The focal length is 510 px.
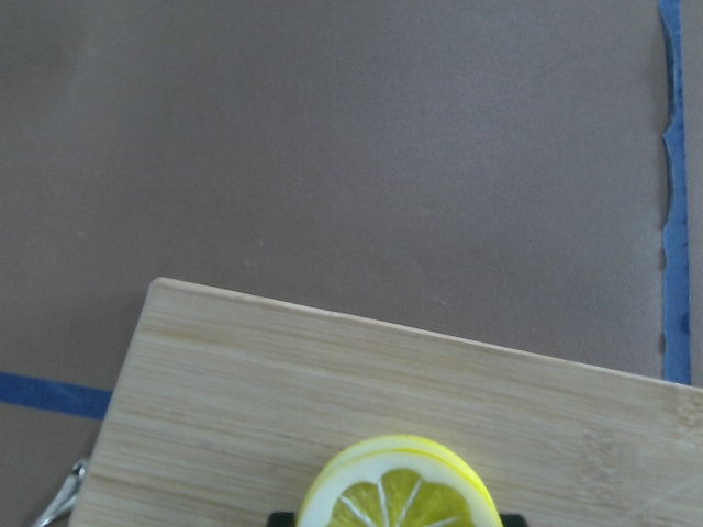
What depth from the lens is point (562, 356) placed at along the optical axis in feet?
0.61

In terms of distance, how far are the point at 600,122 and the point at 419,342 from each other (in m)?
0.13

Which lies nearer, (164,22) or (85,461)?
(85,461)

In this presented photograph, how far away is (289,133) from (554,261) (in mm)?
119

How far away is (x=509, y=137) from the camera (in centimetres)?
21.4

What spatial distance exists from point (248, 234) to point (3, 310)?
9.5 cm

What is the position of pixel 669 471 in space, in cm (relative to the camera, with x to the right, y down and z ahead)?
(9.9, 6.6, 15.8)

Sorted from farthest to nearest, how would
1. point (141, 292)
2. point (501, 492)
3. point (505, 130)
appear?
point (505, 130) > point (141, 292) > point (501, 492)

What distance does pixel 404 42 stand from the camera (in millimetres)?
228

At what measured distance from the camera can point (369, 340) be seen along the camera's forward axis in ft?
0.55

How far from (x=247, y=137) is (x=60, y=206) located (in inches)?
3.10

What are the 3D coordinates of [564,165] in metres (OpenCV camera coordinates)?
(0.088, -0.040, 0.211)

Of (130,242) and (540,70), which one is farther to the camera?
(540,70)

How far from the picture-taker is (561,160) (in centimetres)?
21.1

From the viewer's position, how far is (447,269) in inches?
7.74

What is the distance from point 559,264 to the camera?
198 mm

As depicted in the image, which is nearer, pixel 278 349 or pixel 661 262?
pixel 278 349

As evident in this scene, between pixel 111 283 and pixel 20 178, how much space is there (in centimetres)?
6.2

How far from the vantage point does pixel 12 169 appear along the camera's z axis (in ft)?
0.68

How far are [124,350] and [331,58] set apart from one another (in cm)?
14.8

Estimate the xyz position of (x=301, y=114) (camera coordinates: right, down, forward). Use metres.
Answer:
(-0.022, -0.063, 0.216)

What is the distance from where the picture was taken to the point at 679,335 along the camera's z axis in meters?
0.19

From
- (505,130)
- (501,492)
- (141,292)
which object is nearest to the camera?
(501,492)
